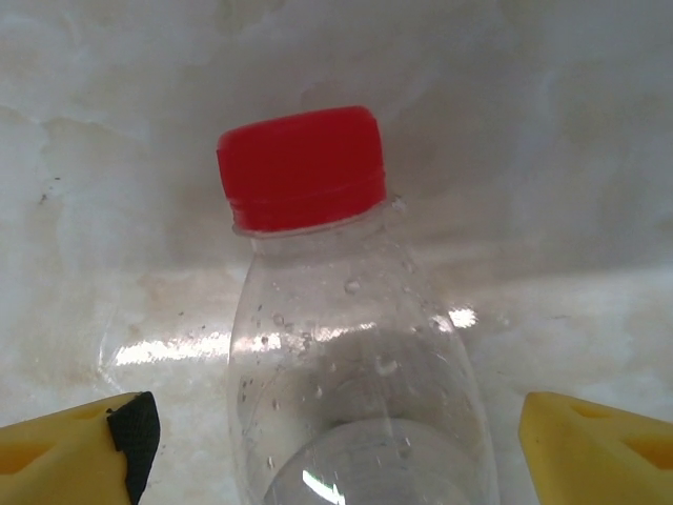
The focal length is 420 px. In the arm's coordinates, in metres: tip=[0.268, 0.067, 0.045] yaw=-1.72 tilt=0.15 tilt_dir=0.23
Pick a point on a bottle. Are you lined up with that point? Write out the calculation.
Bottle: at (355, 409)
Spot straight below the gripper: (344, 346)
Error right in the image ≈ 0.004 m
Error up in the image ≈ -0.019 m
Image right, in the arm's axes = (cos(yaw), sin(yaw)) = (cos(-1.72), sin(-1.72)) = (-0.149, -0.989)
Image up, in the arm's axes = (-sin(yaw), cos(yaw)) = (0.989, -0.149)
Move = error right × image right + error up × image up = 0.004 × (-0.149, -0.989) + (-0.019) × (0.989, -0.149) = (-0.019, -0.001) m
Target = tip + move = (0.268, 0.067) + (-0.019, -0.001) = (0.249, 0.066) m
Length of the move = √((-0.019)² + (-0.001)²) = 0.019 m
Lined up (within 0.02 m)? 0.019 < 0.02, so yes
